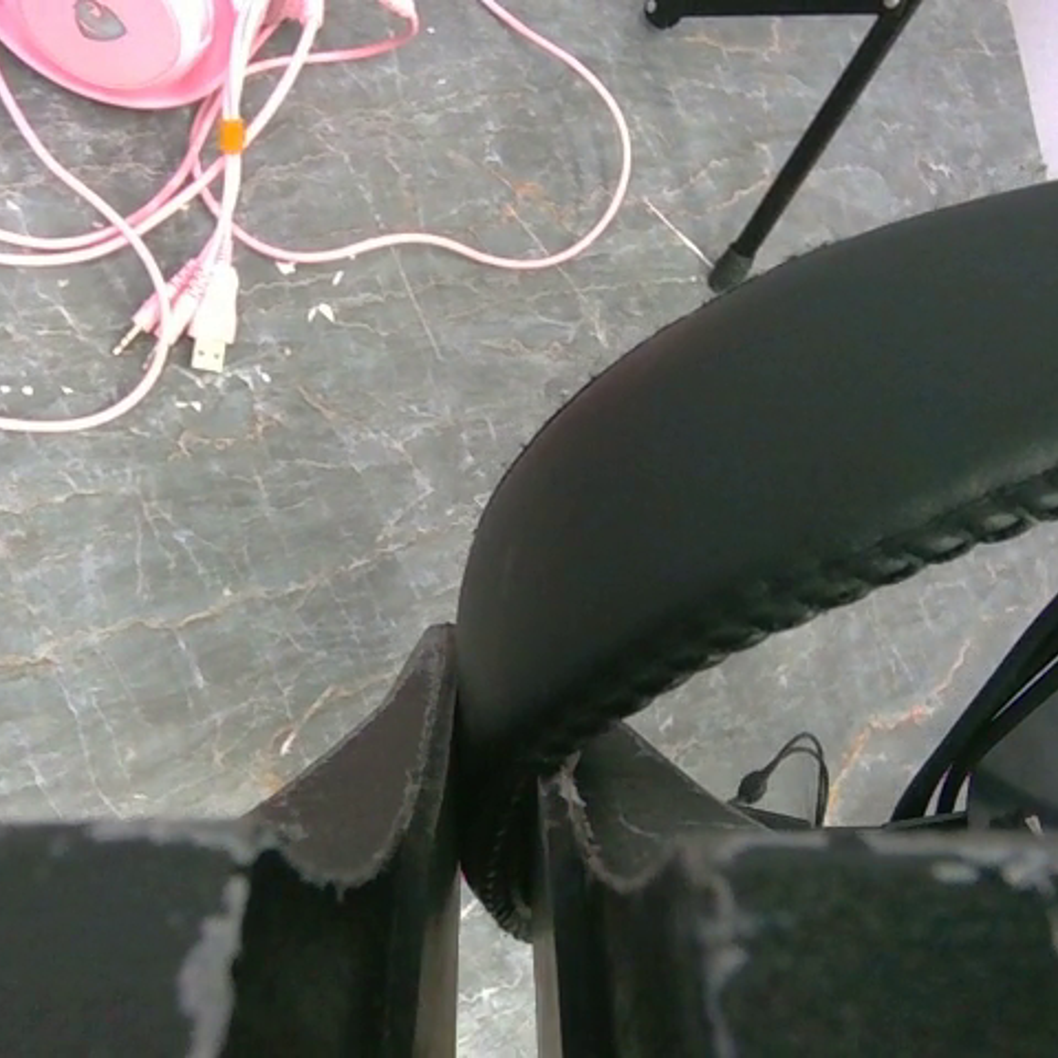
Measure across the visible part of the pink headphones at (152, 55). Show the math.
True span ≈ 7.7 cm
Endpoints: (16, 55), (228, 55)
Span in the image = 228 − 16 = 212 px
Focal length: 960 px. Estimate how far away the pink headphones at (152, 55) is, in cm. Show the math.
Distance from the camera = focal length × true span / span in the image = 960 × 7.7 / 212 = 34.9 cm
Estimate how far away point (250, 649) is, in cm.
37.2
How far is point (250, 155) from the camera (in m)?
0.408
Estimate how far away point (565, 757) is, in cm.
8.7
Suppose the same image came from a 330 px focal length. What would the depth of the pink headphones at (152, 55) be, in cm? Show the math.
Distance from the camera = focal length × true span / span in the image = 330 × 7.7 / 212 = 12.0 cm
